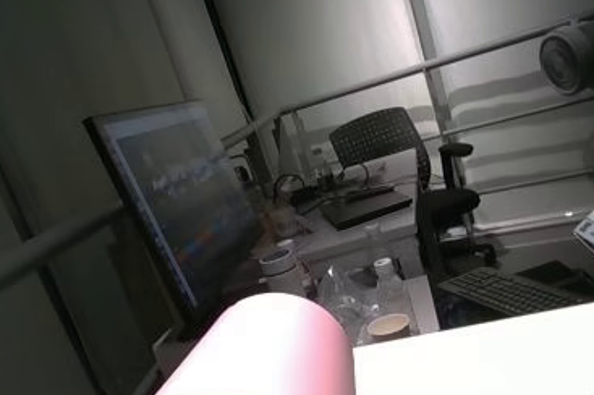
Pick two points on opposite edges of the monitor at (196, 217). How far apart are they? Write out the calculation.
Actual size ~ 36.3 cm
Edge pixels: (141, 110), (228, 279)
Size in pixels = sqrt((228 - 141)**2 + (279 - 110)**2) = 190 px
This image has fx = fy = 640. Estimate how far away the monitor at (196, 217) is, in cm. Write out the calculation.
Depth = focal length * actual size / size in pixels = 640 * 36.3 / 190 = 122.3 cm
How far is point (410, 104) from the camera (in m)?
3.55
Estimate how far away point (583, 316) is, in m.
0.72
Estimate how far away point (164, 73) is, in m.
2.48
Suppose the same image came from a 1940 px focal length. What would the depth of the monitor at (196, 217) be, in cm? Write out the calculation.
Depth = focal length * actual size / size in pixels = 1940 * 36.3 / 190 = 370.6 cm
